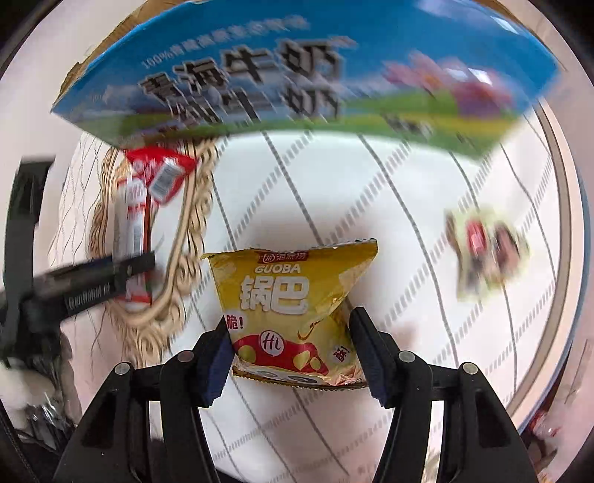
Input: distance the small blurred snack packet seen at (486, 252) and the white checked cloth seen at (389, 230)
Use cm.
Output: 7.1 cm
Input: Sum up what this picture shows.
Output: A black two-fingered gripper is at a yellow bag of snacks over a white patterned tabletop, with a blue printed box and other small packets nearby.
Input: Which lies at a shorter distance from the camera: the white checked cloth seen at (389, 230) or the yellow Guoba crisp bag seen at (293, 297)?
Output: the yellow Guoba crisp bag
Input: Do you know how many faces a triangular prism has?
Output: A triangular prism has five faces.
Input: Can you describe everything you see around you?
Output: My two black gripper fingers are around a small yellow snack bag with red and white print, above a white surface patterned with crossing dark lines. A blue printed cardboard box with Chinese lettering stretches across the top, and a red-and-white packet and a small blurred packet lie to either side. Another dark gripper-like device is visible at the left edge.
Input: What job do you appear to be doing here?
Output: Picking up a snack bag
